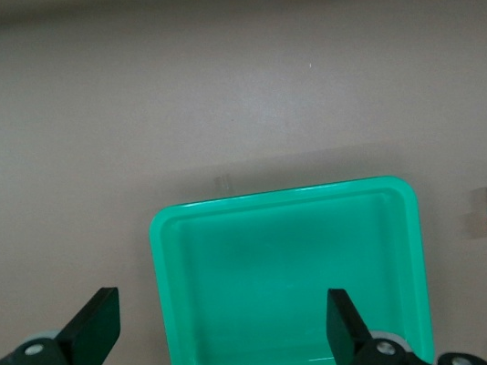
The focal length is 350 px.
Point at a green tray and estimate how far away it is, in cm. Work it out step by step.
Position in the image: (246, 264)
Edge pixels: (161, 303), (423, 266)
Size in pixels = sqrt((423 - 161)^2 + (303 - 266)^2) = 265 px
Physical size: about 32.9 cm
Distance from the camera = focal length * physical size / size in pixels = 350 * 32.9 / 265 = 43.5 cm
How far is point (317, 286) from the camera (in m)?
0.47
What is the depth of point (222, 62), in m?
0.45
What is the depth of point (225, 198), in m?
0.44
